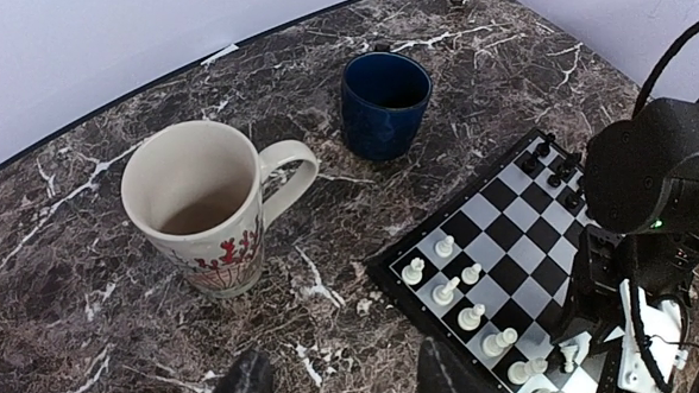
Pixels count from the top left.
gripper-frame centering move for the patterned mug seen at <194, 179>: 11 cm to the left and 6 cm down
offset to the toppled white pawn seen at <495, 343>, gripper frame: 12 cm to the right, 17 cm down and 13 cm forward
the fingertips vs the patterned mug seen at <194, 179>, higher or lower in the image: lower
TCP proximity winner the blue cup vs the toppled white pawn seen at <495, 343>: the toppled white pawn
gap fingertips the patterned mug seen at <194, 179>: 24 cm
